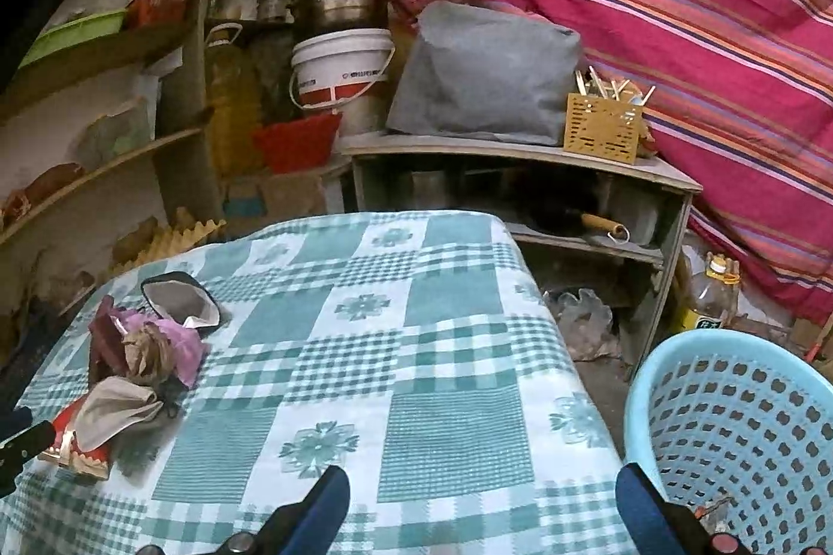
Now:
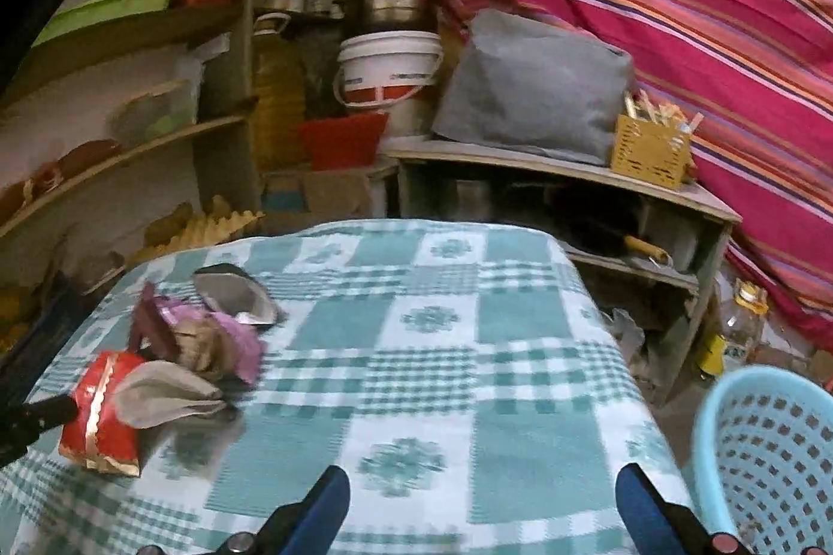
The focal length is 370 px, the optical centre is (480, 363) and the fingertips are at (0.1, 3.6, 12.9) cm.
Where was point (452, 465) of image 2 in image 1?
[366, 446]
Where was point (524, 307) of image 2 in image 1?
[457, 287]
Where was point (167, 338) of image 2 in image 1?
[119, 349]
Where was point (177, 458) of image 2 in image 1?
[131, 456]
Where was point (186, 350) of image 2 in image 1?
[129, 358]
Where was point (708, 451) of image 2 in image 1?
[639, 416]
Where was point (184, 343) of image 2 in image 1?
[127, 351]
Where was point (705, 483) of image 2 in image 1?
[633, 449]
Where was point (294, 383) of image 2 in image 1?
[232, 378]
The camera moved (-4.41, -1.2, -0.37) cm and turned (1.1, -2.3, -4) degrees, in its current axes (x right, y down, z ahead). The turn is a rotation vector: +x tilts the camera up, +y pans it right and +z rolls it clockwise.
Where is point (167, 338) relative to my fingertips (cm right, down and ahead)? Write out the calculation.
In image 1: (119, 349)
Lens distortion: too large to triangulate
Depth ≈ 19.3 cm
Right of the camera ≈ -22.5 cm
Down from the camera ≈ -1.7 cm
From the fingertips = (right, down, depth) − fingertips = (-22.5, -1.7, 19.3) − (0.1, 3.6, 12.9) = (-22.6, -5.3, 6.4) cm
Would closing now pinch that exact spot? no
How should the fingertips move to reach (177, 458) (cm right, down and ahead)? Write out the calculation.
In image 1: (131, 456)
Lens distortion: too large to triangulate
Depth ≈ 18.6 cm
Right of the camera ≈ -21.2 cm
Down from the camera ≈ 6.6 cm
From the fingertips = (right, down, depth) − fingertips = (-21.2, 6.6, 18.6) − (0.1, 3.6, 12.9) = (-21.3, 3.0, 5.7) cm
Would closing now pinch that exact spot? no
